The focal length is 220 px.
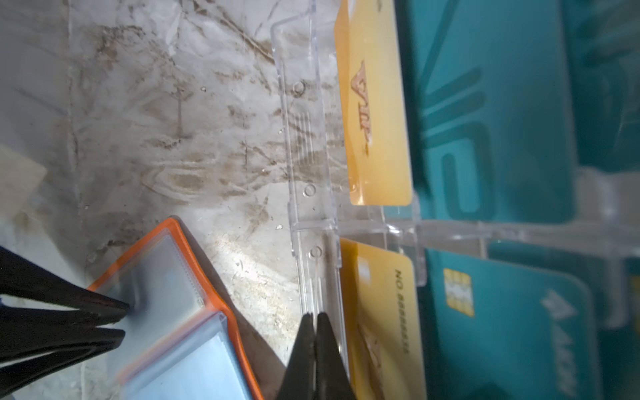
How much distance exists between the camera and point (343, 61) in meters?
0.11

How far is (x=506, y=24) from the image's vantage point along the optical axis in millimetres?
49

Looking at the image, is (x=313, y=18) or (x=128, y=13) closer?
(x=313, y=18)

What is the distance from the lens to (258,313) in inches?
5.89

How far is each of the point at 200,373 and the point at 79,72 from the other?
22.6 centimetres

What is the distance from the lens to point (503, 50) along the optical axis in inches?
1.95

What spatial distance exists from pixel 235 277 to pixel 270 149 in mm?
85

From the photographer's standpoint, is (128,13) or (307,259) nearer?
(307,259)

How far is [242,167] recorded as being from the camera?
15.0 centimetres

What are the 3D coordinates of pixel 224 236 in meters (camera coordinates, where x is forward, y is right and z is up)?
(0.153, -0.063, -0.024)

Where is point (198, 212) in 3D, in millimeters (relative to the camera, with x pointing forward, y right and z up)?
(156, -82, -9)

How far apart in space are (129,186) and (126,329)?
9.5 centimetres

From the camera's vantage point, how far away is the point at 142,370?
152mm

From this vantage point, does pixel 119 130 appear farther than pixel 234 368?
Yes

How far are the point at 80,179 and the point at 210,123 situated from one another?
0.12 m

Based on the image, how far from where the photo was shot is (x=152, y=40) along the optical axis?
161mm

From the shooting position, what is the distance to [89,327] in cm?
13.2
